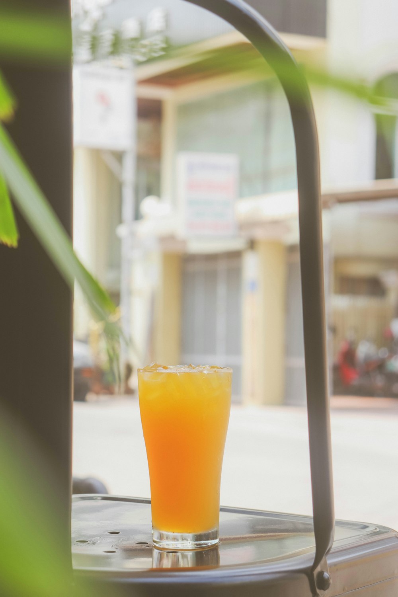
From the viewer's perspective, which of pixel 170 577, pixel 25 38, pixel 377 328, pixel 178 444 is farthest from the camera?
pixel 377 328

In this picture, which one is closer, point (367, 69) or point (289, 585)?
point (367, 69)

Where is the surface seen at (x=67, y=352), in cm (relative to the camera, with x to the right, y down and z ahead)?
(-8, 3, 48)

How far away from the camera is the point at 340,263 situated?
46.5 feet

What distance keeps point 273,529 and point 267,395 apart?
1147 centimetres

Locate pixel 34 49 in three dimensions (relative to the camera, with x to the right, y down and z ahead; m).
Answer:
(-0.04, -0.07, 0.22)

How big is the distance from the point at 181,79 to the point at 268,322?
1196 cm

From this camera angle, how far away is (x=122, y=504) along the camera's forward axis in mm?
1030

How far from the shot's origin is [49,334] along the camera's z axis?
47 cm

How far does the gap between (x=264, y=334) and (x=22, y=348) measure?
1181 centimetres

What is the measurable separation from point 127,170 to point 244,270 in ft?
9.14

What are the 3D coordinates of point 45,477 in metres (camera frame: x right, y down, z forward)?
(-0.08, 0.10, 0.45)

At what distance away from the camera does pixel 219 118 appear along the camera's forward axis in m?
13.4

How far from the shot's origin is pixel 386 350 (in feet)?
44.8

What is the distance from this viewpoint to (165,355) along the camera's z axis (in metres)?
14.6

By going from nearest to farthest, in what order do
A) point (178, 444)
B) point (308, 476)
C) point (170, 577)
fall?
point (170, 577)
point (178, 444)
point (308, 476)

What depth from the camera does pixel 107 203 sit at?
17547 millimetres

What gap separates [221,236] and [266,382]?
227cm

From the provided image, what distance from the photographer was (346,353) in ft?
43.7

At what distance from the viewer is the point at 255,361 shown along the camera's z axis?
12.2 metres

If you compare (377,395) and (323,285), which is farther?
(377,395)
